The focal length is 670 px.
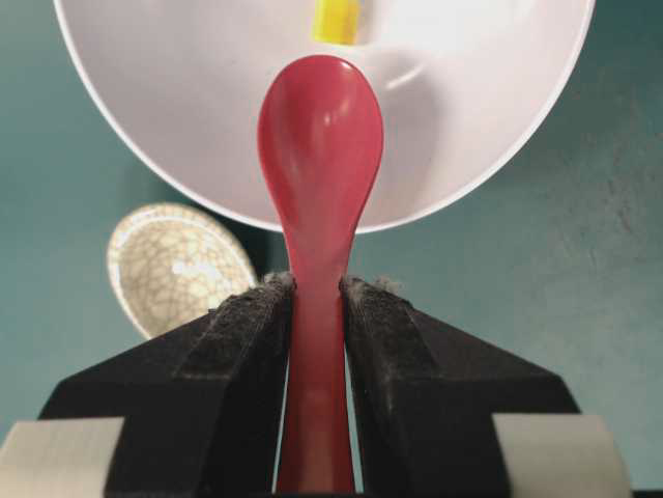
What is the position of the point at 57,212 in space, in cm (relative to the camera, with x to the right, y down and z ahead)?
(-12.3, -2.1, 30.7)

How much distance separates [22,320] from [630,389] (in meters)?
0.300

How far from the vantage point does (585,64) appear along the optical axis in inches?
9.12

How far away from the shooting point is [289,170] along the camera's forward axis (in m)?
0.178

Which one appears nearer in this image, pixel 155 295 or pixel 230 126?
pixel 230 126

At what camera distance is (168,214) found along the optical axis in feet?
0.883

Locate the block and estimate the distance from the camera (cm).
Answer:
(337,19), 22.6 cm

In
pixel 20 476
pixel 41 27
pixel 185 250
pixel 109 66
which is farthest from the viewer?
pixel 185 250

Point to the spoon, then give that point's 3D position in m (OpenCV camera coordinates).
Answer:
(321, 136), at (-0.001, -0.033, 0.181)

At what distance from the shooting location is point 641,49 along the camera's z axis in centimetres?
22.6

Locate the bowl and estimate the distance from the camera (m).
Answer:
(186, 105), 0.222 m

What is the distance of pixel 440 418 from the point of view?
0.078 meters

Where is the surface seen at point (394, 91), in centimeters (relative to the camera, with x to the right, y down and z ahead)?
(2.2, -5.6, 22.6)

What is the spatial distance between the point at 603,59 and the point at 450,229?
0.084 m

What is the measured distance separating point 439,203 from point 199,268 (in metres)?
0.136

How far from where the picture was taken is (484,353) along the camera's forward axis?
9.4cm

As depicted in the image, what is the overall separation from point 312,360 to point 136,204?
0.170m

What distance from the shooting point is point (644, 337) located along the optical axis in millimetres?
288

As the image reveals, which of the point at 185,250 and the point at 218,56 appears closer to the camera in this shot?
the point at 218,56

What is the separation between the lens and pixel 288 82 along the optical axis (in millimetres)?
185
